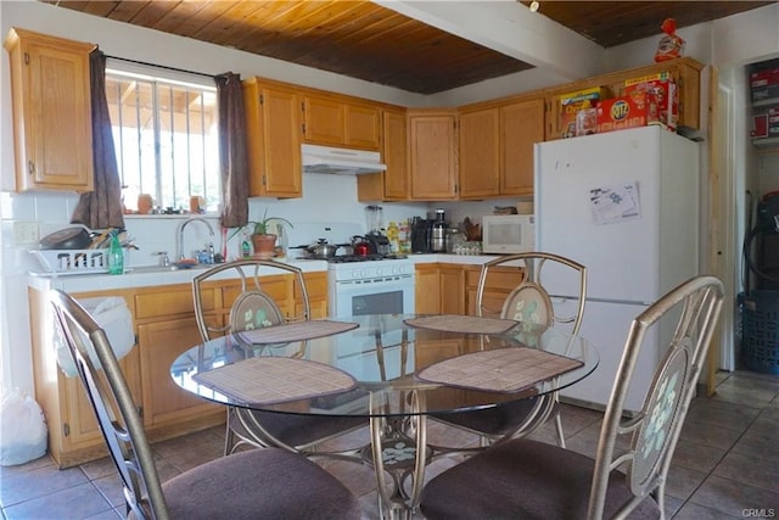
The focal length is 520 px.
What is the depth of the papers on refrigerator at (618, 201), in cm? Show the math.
Endpoints: (590, 208), (640, 199)
Actual span ≈ 29.0 cm
Span in the image = sqrt((640 - 590)^2 + (208 - 199)^2) = 51 px
Depth = focal length * actual span / span in the image = 520 * 29.0 / 51 = 295.7 cm
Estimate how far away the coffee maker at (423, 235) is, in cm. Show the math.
Endpoints: (422, 217), (419, 253)
Actual span ≈ 31.9 cm
Span in the image = sqrt((422 - 419)^2 + (253 - 217)^2) = 36 px
Depth = focal length * actual span / span in the image = 520 * 31.9 / 36 = 460.8 cm
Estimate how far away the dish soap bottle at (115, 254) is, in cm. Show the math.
Endpoints: (115, 229), (115, 275)
Actual span ≈ 24.1 cm
Span in the image = 275 - 229 = 46 px
Depth = focal length * actual span / span in the image = 520 * 24.1 / 46 = 272.4 cm
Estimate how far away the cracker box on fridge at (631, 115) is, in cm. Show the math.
Endpoints: (596, 117), (657, 107)
Actual span ≈ 36.6 cm
Span in the image = sqrt((657 - 596)^2 + (117 - 107)^2) = 62 px
Depth = focal length * actual span / span in the image = 520 * 36.6 / 62 = 307.0 cm
